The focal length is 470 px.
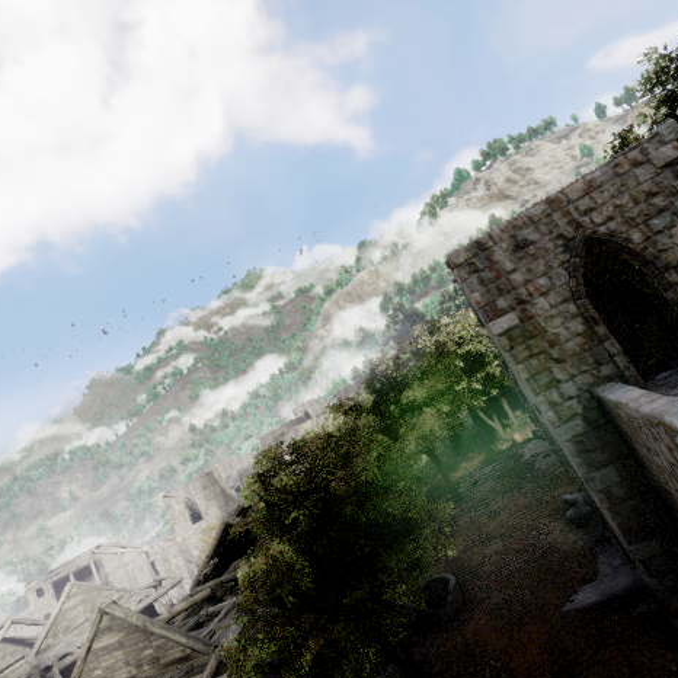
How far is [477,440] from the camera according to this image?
1468 inches

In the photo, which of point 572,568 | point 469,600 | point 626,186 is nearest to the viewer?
point 626,186

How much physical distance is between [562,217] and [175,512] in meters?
51.5

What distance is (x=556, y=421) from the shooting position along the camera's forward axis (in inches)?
463

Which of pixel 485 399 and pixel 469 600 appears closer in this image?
pixel 469 600

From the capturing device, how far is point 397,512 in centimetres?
1093

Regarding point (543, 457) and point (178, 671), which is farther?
point (543, 457)

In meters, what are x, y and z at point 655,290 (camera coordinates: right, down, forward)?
(8.82, -1.43, 13.47)

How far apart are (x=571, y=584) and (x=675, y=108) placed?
13.6m

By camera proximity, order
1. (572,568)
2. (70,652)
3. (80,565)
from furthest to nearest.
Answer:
(80,565)
(70,652)
(572,568)

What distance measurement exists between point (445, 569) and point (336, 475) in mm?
10095

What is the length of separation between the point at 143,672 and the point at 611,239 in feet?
73.9

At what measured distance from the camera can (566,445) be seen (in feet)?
38.4

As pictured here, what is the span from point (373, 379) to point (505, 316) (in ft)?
40.5

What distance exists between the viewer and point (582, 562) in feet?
49.9

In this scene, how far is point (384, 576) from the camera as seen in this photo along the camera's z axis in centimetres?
1151

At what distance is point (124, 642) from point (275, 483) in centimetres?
1370

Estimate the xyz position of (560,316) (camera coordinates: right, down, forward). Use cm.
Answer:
(543, -61, 1177)

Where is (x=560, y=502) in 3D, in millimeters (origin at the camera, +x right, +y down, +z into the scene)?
(8694, 6360, 19519)

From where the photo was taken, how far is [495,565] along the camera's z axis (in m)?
17.3

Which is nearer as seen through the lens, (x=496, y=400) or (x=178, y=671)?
(x=178, y=671)

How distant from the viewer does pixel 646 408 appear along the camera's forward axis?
305 inches

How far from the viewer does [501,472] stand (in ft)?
80.8
